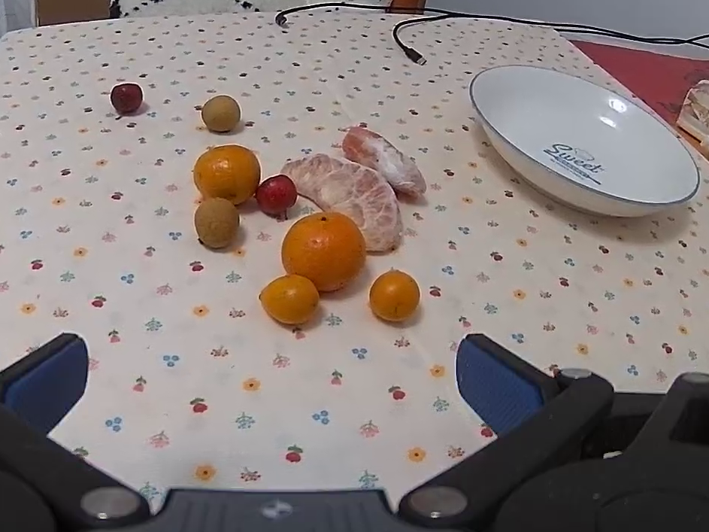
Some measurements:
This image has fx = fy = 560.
The small orange at column 324, row 244 is how far from the small brown-green round fruit at column 215, row 221?

I get 0.062 m.

Need the farther of the small orange at column 324, row 244 and the white bowl from the camera.

That would be the white bowl.

Report the depth value at the small red fruit at column 128, row 95.

About 0.406 m from the camera.

Tell me if the small orange at column 324, row 244 is wider than 0.017 m. Return a boolean.

true

What's the length of the vector from the small red fruit at column 128, row 95 to the white bowl at column 587, row 147?

Just about 0.380 m.

